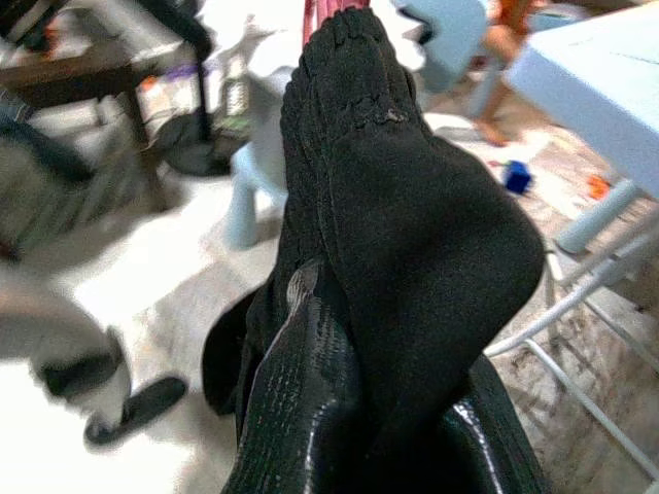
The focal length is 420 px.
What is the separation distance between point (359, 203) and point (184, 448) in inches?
34.69

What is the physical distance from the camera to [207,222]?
1106 millimetres

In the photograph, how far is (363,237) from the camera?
2.58 inches

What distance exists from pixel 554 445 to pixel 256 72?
951 mm

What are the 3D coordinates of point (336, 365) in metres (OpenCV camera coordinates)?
(0.001, 0.016, 0.057)

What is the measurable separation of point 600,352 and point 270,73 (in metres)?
1.033

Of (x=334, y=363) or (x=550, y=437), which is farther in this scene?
(x=550, y=437)

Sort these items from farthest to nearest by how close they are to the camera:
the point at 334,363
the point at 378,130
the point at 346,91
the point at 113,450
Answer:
the point at 113,450
the point at 346,91
the point at 378,130
the point at 334,363

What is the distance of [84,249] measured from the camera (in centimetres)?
100.7

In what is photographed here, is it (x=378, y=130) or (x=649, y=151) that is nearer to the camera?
(x=378, y=130)

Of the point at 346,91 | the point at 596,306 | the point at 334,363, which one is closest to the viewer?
the point at 334,363

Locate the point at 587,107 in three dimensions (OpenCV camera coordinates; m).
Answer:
(0.211, -0.112, 0.339)

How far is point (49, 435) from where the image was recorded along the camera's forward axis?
78.3 cm

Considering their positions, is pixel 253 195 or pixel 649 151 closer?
pixel 649 151

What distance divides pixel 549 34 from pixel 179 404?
0.857 m

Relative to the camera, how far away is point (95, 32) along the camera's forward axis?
870 millimetres

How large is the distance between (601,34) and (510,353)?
2.611 ft

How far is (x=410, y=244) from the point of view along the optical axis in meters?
0.062

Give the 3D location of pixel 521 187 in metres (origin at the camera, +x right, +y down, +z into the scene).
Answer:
(0.616, -0.182, 1.331)

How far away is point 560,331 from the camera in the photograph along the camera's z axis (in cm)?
106.6

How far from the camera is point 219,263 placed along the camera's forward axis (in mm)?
1043

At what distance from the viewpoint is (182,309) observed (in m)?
0.965

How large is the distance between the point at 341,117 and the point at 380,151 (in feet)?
0.077
